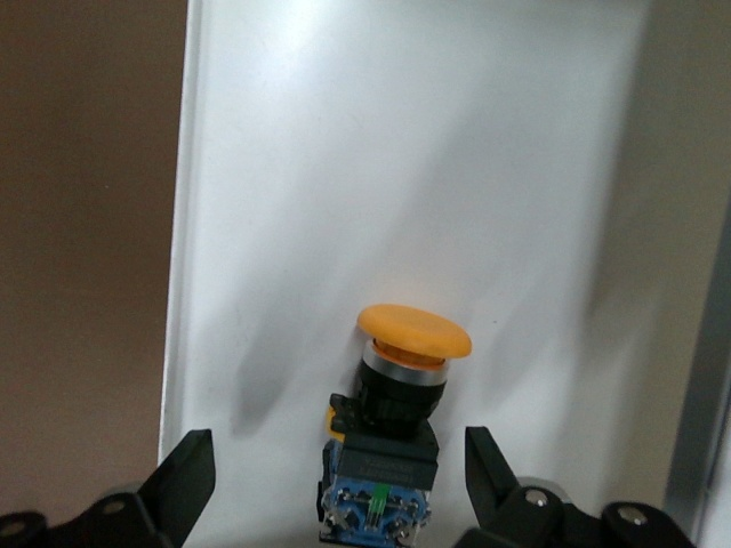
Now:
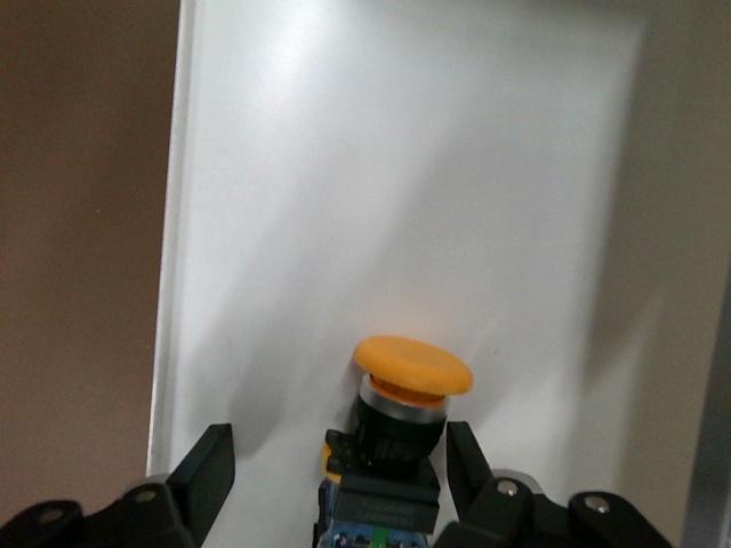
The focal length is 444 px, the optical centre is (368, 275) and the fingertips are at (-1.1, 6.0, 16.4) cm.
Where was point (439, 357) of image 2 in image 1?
[440, 324]
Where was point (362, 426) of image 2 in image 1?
[365, 388]
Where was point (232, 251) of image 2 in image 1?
[241, 221]
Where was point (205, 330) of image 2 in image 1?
[215, 297]
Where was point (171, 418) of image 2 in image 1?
[183, 381]
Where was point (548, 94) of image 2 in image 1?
[554, 74]
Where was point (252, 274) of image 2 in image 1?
[261, 244]
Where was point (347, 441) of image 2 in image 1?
[351, 404]
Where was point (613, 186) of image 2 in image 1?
[615, 168]
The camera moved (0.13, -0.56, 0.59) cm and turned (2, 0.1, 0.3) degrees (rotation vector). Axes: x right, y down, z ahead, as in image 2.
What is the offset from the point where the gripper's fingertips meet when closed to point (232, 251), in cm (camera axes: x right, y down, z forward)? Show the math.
Same point in image 1: (241, 221)
Lens distortion: small
Without the rotation = (241, 221) rotated by (-2, -0.1, -0.3) degrees = (240, 237)
Disparity in y = 237 - 251 = -14 px
Pixels from centre = 237 - 275 = -38 px
Depth = (focal length * move down - pixels from centre * move ahead) / disparity = (444 * (-0.56) - (-38) * 0.59) / (-14) = (-248.64 - (-22.42)) / (-14) = -226.22 / (-14) = 16.2 cm
Right of the camera = (x - centre x) * depth / focal length = (232 - 368) * 16.2 / 444 = -5.0 cm
Down from the camera = (y - centre y) * depth / focal length = (251 - 275) * 16.2 / 444 = -0.9 cm
From the fingertips = (right, down, depth) - fingertips = (-5.0, -0.9, 16.2) - (-1.1, 6.0, 16.4) = (-3.9, -6.9, -0.2) cm
Would closing now pinch that exact spot? no
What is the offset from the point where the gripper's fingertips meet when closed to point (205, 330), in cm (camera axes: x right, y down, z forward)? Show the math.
Same point in image 1: (215, 297)
Lens distortion: small
Without the rotation = (215, 297) rotated by (-2, -0.1, -0.3) degrees = (214, 313)
Disparity in y = 313 - 330 = -17 px
Pixels from centre = 313 - 275 = 38 px
Depth = (focal length * move down - pixels from centre * move ahead) / disparity = (444 * (-0.56) - 38 * 0.59) / (-17) = (-248.64 - 22.42) / (-17) = -271.06 / (-17) = 15.9 cm
Right of the camera = (x - centre x) * depth / focal length = (205 - 368) * 15.9 / 444 = -5.8 cm
Down from the camera = (y - centre y) * depth / focal length = (330 - 275) * 15.9 / 444 = 2.0 cm
From the fingertips = (right, down, depth) - fingertips = (-5.8, 2.0, 15.9) - (-1.1, 6.0, 16.4) = (-4.7, -4.0, -0.5) cm
Would closing now pinch that exact spot? no
